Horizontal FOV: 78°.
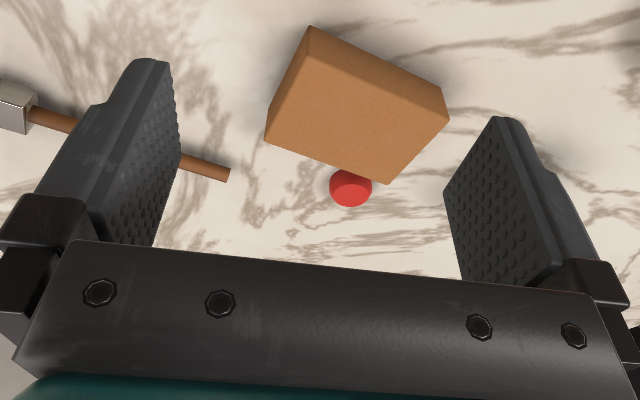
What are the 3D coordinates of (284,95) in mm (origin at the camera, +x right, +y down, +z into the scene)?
(-30, -89, 337)

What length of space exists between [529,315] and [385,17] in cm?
31.0

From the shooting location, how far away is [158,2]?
32.2cm

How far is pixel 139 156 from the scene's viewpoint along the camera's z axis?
0.308ft

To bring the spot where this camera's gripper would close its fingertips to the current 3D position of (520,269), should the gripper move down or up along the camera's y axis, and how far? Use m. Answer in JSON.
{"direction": "down", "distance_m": 0.038}

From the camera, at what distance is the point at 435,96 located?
0.361 m

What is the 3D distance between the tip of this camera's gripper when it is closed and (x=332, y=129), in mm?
233

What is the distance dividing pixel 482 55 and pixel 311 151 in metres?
0.175

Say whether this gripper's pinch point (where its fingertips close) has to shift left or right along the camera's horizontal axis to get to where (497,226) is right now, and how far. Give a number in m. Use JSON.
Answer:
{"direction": "right", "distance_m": 0.047}

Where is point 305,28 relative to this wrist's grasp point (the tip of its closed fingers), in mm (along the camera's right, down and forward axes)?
(-15, -125, 207)

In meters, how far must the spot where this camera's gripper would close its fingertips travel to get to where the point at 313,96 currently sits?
0.211

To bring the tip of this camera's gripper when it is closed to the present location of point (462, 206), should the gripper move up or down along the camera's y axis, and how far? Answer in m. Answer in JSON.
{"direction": "down", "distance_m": 0.023}

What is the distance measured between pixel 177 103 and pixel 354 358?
390 mm

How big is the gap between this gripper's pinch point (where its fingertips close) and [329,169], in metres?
0.342

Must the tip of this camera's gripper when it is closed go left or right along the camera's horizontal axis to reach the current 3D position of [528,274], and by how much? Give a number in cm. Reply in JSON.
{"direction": "right", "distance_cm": 4.8}

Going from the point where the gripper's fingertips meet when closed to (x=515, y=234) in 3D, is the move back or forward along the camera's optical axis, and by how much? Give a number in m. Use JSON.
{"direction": "back", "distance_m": 0.027}

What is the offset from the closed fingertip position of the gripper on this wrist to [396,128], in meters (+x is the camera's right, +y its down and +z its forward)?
(0.066, -0.043, 0.226)

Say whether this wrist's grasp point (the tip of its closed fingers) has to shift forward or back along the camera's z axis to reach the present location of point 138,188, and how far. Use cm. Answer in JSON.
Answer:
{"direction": "back", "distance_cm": 3.4}

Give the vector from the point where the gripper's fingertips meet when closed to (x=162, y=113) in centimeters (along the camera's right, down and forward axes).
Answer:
(-4.5, -0.3, -2.2)

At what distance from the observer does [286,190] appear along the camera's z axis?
503 millimetres
